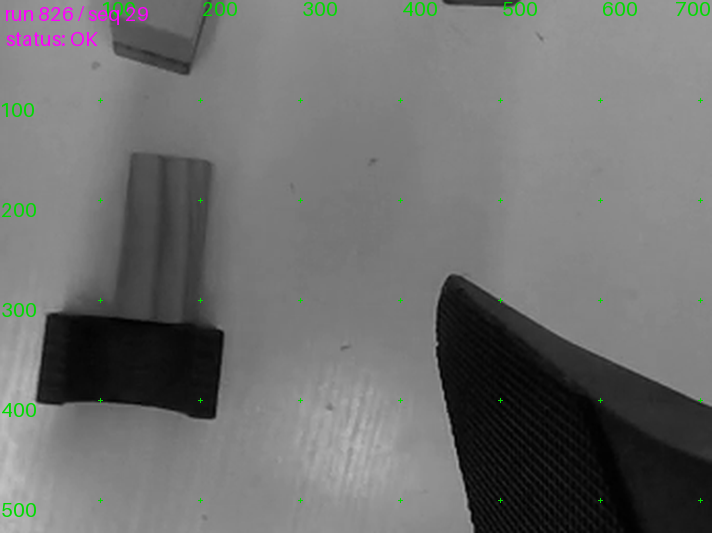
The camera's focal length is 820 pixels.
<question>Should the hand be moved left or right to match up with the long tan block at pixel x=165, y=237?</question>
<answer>left</answer>
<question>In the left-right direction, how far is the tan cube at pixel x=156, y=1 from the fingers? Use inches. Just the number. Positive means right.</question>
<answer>-0.9</answer>
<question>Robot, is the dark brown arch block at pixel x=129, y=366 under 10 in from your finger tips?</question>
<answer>Yes</answer>
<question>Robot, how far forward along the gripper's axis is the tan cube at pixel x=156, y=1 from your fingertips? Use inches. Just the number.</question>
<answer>5.5</answer>
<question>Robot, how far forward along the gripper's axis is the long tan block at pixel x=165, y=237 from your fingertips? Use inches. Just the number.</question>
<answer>3.6</answer>
